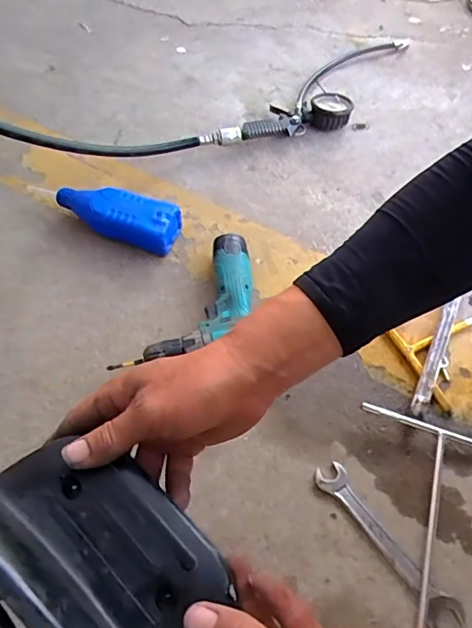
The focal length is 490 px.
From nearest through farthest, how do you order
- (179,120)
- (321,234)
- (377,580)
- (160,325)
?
(377,580) < (160,325) < (321,234) < (179,120)

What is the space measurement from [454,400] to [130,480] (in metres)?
0.452

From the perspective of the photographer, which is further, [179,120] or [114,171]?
[179,120]

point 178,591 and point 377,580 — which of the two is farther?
point 377,580

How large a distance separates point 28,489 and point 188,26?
3.278 feet

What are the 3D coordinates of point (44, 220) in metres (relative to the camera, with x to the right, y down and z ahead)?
(-0.290, -0.142, 0.743)

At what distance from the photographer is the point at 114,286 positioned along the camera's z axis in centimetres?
69.5

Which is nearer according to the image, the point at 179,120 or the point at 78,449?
the point at 78,449

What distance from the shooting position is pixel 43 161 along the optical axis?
777 mm

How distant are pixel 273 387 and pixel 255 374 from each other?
0.020 m

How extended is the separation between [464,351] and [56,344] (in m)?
0.526

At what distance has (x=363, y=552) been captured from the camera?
1.709 feet

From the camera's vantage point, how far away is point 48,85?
34.28 inches

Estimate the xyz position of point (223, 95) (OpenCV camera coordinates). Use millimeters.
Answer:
(-23, -400, 903)

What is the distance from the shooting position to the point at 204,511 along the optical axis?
529mm

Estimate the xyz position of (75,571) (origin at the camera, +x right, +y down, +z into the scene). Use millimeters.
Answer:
(-91, 146, 276)

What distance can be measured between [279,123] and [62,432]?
683mm

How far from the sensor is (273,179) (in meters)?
0.807

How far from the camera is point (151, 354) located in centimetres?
59.1

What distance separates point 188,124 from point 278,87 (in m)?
0.205

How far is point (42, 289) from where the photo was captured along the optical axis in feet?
2.246

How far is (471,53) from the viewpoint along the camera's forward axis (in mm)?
1013

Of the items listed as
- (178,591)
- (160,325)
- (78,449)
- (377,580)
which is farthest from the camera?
(160,325)
